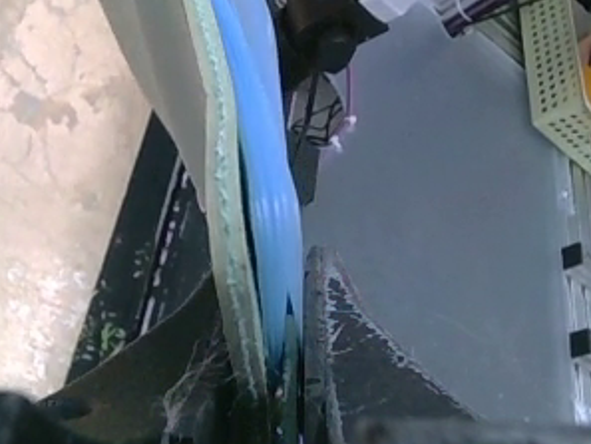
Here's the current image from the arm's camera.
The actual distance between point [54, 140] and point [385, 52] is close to 42.7 centimeters.
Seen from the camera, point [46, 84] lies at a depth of 55.4 centimeters.
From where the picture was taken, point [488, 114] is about 95.5 centimeters away.
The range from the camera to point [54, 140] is 54.3 centimeters.
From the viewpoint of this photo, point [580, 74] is 96.5 centimeters away.
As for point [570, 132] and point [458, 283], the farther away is point [570, 132].
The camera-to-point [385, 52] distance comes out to 84.8 centimeters.
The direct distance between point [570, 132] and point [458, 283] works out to 33.6 centimeters.
